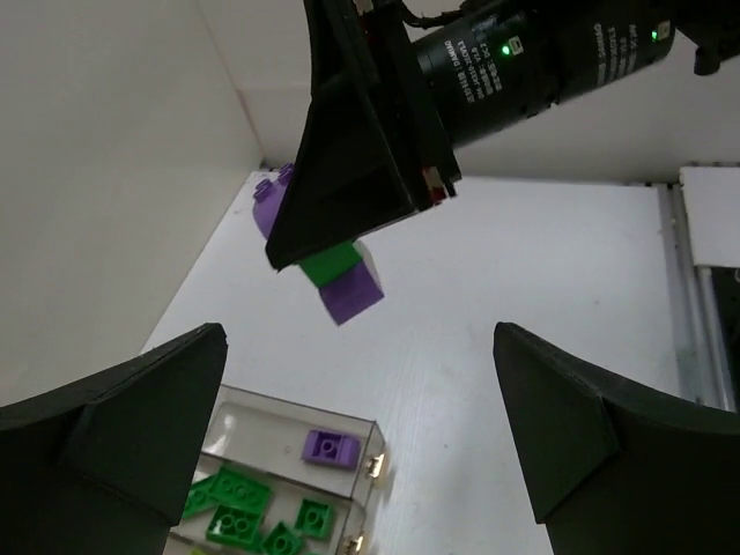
- Suppose a laser rangefinder on the camera measures both. Which reflection returns later, the green brick at 325,266 or the purple brick at 327,448?
- The purple brick
- First claim: the green brick at 325,266 is not nearer the camera than the purple brick at 327,448. Second claim: the purple brick at 327,448 is not nearer the camera than the green brick at 325,266. Which is accurate, the second claim or the first claim?
- The second claim
- Scanning this photo from bottom to top, which of the green brick at 325,266 or the purple brick at 327,448 do you reach last?
- The green brick
- If the picture were flipped upside down, would the green brick at 325,266 be below the purple brick at 327,448?
- Yes
